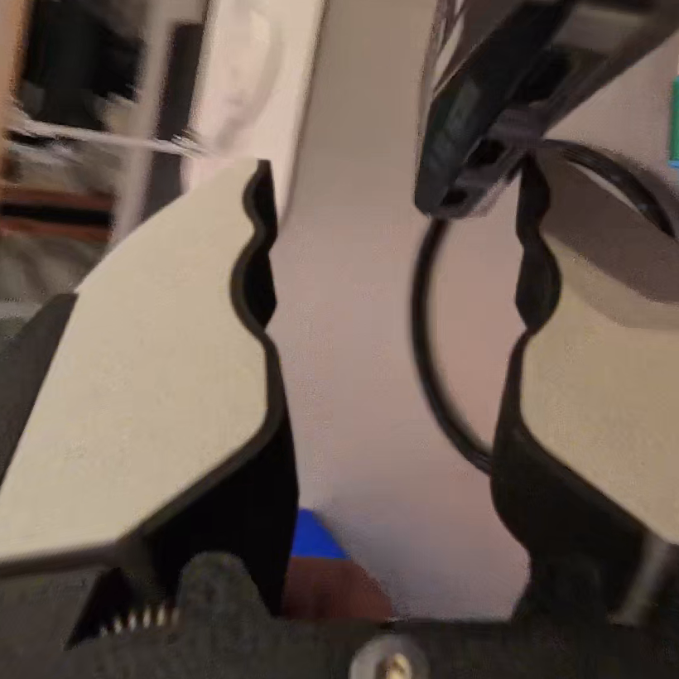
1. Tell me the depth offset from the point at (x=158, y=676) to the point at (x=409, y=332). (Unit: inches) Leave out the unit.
9.9
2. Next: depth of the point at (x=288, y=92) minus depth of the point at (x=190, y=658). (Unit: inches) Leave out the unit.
13.4
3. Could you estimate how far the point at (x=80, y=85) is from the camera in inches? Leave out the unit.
65.4
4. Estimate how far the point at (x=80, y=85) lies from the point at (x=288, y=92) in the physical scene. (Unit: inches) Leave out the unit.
59.0
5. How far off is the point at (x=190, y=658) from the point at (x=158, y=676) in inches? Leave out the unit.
0.1
